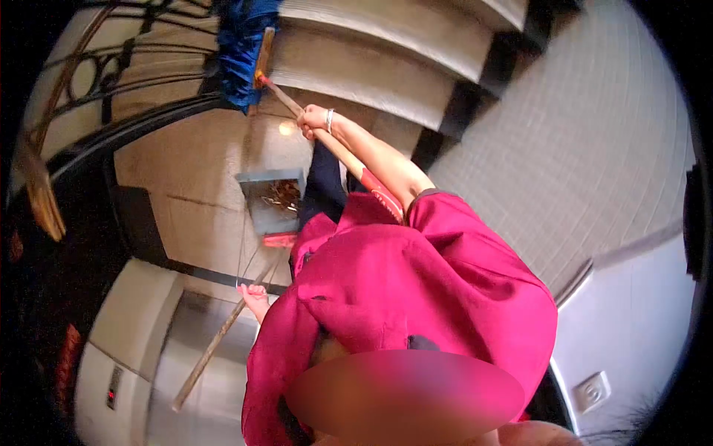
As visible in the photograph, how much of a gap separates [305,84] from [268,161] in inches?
20.24

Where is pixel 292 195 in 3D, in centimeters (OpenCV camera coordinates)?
(-30.9, -13.4, 109.3)

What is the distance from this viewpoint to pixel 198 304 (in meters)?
1.513

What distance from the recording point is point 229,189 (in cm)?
121.3

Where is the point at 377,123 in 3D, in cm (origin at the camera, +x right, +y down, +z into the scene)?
(11.3, -50.9, 108.1)

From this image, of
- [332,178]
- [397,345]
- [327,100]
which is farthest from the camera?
[327,100]

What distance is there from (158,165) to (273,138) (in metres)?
0.927

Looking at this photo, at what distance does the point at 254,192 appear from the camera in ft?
3.598

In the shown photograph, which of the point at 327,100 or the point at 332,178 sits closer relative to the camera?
the point at 332,178

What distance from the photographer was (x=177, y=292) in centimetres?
151.7

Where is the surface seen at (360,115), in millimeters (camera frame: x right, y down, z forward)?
(27, -541, 1056)

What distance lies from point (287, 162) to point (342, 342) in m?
1.159

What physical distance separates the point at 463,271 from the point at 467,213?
12.4 cm

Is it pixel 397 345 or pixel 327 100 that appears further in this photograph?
pixel 327 100

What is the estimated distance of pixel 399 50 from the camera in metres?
0.760

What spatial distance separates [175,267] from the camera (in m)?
1.594

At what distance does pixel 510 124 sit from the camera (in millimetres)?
678

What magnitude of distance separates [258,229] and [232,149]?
0.489 meters

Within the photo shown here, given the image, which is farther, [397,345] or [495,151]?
[495,151]

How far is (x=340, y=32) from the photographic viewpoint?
71.5 cm

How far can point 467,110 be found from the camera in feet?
2.921

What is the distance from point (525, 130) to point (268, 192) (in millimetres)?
1183

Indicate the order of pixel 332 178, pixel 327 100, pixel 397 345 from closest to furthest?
pixel 397 345 → pixel 332 178 → pixel 327 100
